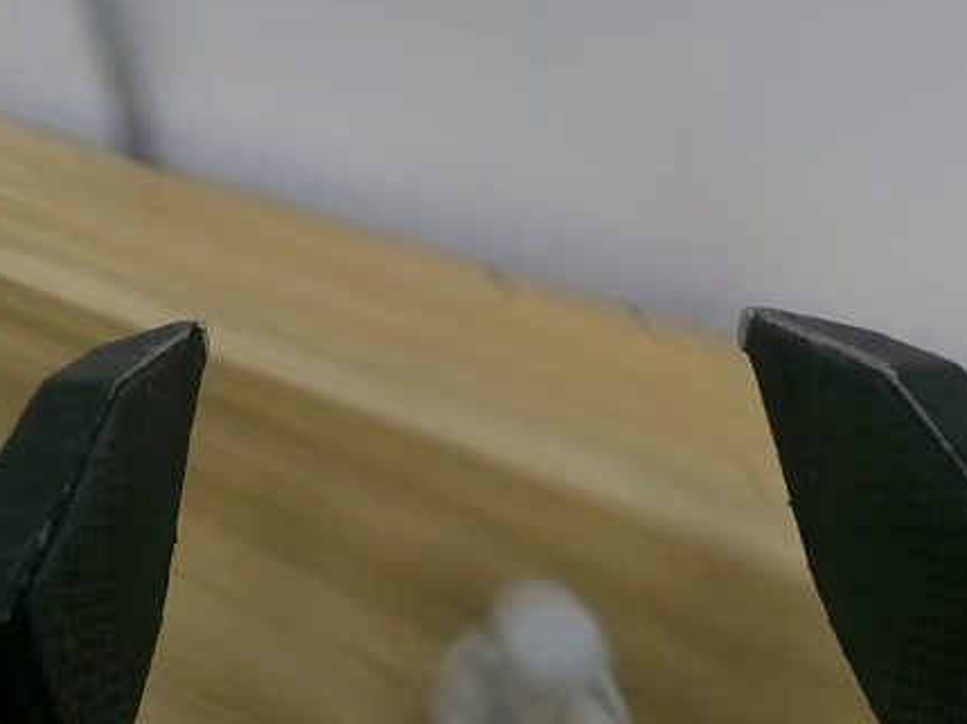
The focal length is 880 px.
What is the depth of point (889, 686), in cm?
7.0
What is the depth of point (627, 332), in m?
0.177
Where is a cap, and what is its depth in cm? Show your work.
Pixel: (528, 707)
Endpoints: (431, 687), (618, 687)
Span in the image = 618 − 431 = 187 px
Actual span ≈ 2.4 cm
Depth = focal length × actual span ÷ span in the image = 880 × 2.4 ÷ 187 = 11.3 cm
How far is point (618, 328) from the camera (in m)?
0.179
